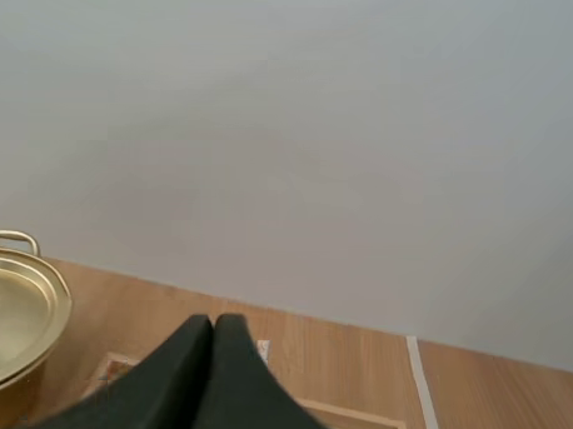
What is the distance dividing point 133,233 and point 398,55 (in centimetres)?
33.0

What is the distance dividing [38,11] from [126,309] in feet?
0.995

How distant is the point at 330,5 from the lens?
41.9 centimetres

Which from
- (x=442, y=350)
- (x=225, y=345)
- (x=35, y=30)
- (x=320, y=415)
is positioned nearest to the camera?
(x=225, y=345)

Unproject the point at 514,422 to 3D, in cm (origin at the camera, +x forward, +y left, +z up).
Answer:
(46.9, -21.7, -19.8)

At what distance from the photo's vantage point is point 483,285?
52.3 centimetres

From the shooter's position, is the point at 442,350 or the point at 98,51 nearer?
the point at 98,51

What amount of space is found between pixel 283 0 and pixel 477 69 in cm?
18.3

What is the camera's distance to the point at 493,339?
21.65 inches

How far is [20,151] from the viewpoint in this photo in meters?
0.501

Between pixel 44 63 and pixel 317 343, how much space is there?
394 mm

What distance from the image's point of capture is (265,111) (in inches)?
18.21

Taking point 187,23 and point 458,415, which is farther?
point 458,415

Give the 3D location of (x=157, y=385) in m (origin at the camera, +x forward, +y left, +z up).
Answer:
(0.074, 0.020, -0.026)

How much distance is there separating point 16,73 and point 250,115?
0.775 feet

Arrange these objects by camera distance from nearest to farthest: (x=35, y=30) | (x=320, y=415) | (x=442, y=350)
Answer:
(x=320, y=415) → (x=35, y=30) → (x=442, y=350)

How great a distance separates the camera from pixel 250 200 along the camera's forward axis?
503mm

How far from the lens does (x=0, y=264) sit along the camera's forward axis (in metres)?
0.403

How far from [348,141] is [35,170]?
0.332 meters

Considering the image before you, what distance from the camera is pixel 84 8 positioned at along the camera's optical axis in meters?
0.434

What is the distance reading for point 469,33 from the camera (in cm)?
42.1

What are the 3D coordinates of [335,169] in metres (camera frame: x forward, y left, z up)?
(0.482, -0.048, 0.045)

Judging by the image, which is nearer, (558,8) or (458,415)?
(558,8)
